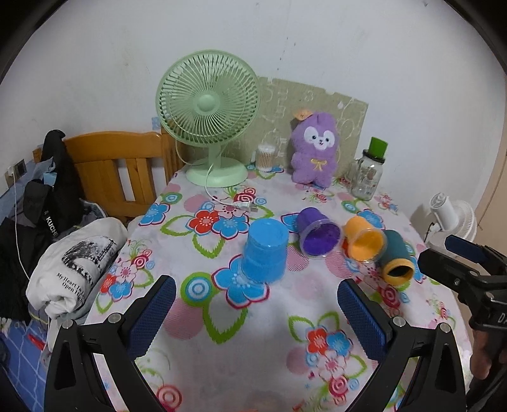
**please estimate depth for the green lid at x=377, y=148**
Close to 427mm.

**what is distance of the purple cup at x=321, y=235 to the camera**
Somewhere near 334mm.

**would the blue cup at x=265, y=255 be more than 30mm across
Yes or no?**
yes

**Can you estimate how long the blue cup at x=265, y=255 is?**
91mm.

